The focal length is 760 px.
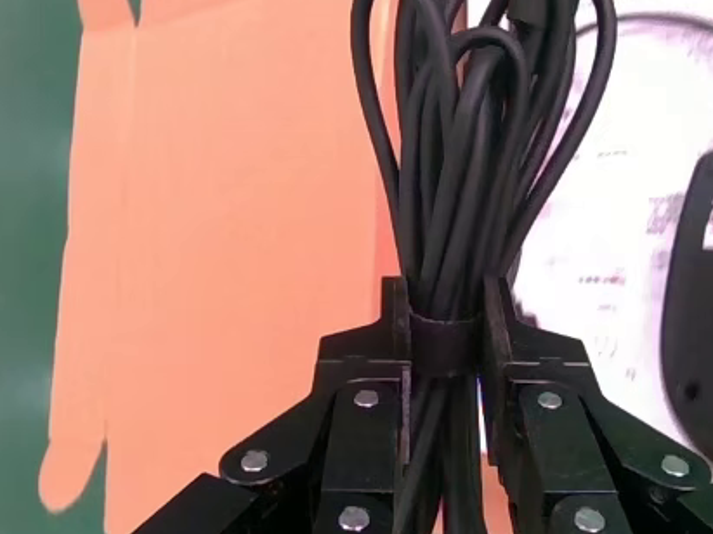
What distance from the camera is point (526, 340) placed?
0.464 feet

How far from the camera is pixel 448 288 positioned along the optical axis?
0.512 feet

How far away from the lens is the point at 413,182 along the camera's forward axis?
0.158 m

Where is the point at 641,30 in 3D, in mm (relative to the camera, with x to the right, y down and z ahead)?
(102, -85, 266)

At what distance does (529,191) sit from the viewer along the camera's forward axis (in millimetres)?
161

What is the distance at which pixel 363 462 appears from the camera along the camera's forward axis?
0.350 ft

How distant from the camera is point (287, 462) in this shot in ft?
0.360

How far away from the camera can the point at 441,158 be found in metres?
0.155

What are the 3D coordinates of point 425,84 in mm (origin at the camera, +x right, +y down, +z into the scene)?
(14, -37, 152)

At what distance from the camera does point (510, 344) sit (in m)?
0.140

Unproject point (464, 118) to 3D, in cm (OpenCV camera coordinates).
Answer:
(2.1, -2.9, 14.8)

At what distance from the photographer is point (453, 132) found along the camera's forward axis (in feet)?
0.487
